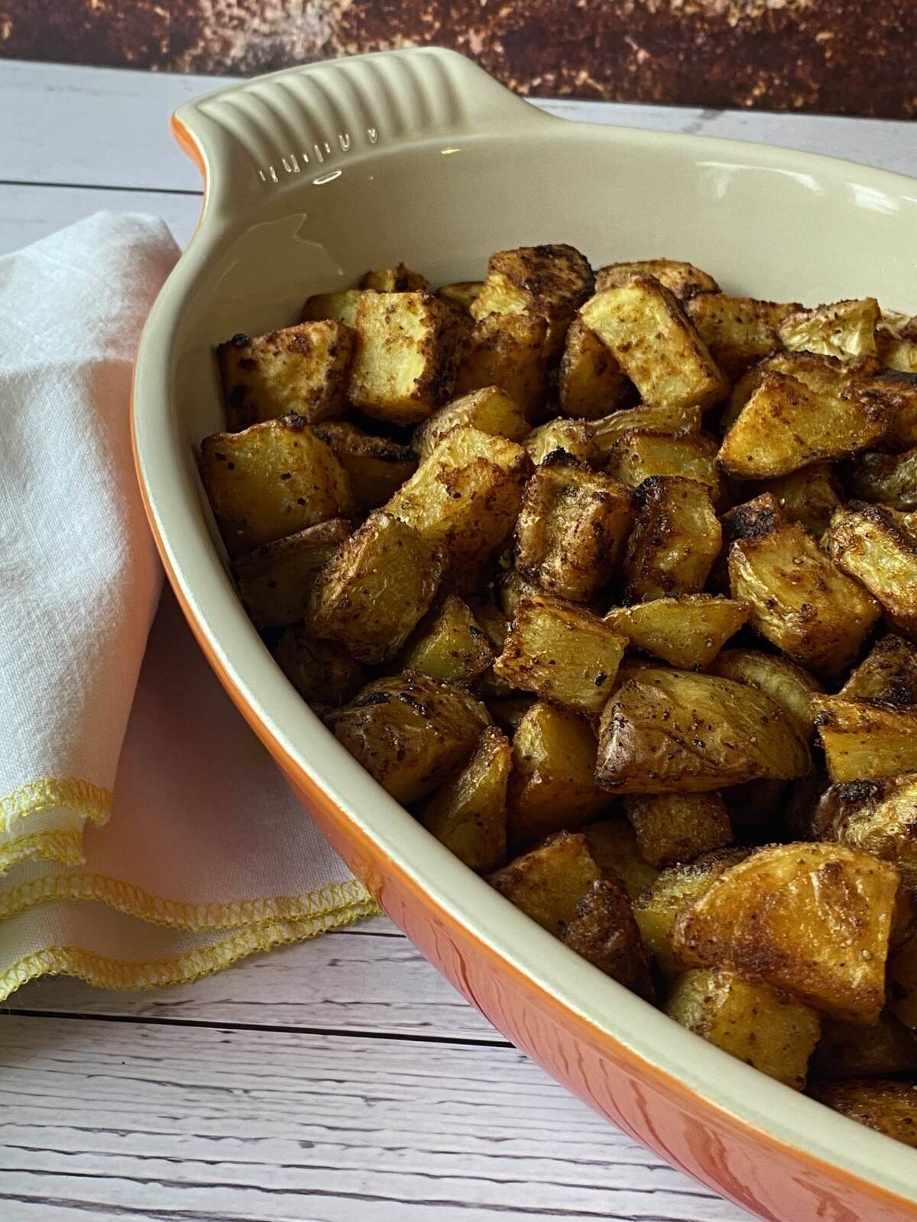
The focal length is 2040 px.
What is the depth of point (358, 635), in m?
0.41
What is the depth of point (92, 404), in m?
0.46
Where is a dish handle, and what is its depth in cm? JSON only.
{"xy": [338, 116], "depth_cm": 49.6}
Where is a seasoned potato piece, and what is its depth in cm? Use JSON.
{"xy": [800, 924], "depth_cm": 34.8}
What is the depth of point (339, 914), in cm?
43.0
